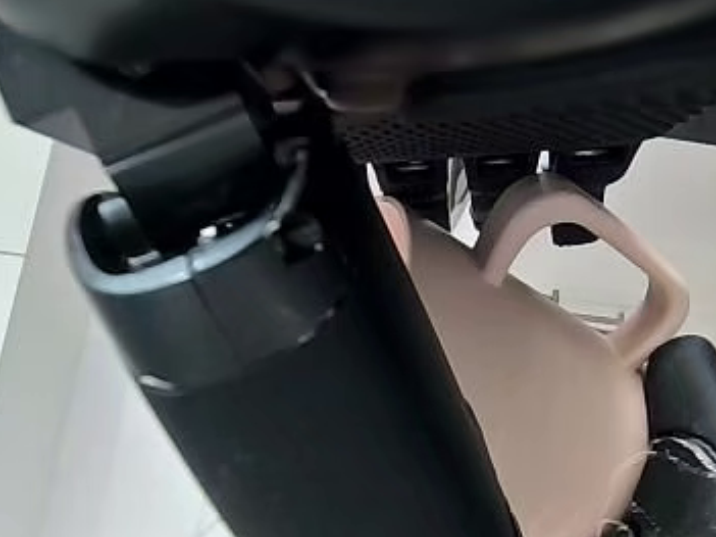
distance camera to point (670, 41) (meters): 0.051
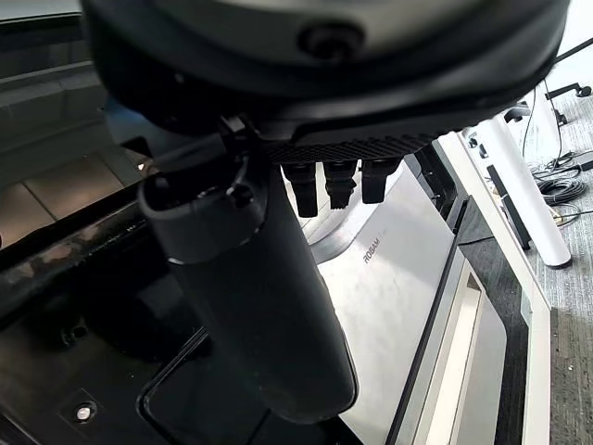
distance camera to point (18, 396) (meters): 0.116
